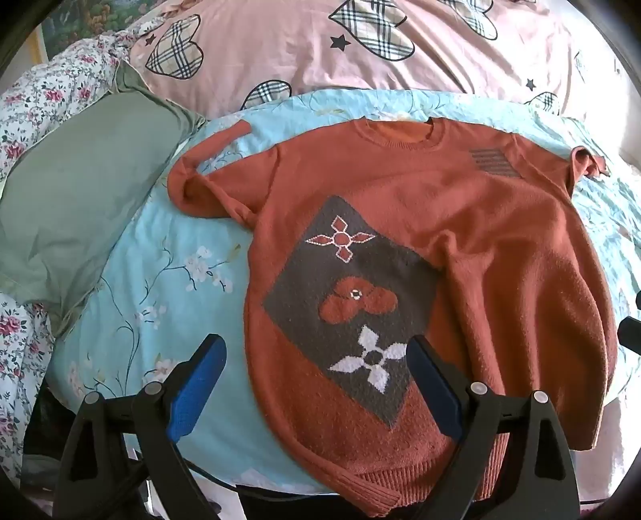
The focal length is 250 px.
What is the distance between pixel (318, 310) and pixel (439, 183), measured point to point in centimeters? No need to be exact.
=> 24 cm
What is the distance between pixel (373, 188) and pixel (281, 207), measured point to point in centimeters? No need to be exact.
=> 12 cm
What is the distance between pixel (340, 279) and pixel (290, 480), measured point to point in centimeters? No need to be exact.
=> 19 cm
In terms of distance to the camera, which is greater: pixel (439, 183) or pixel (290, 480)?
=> Pixel (439, 183)
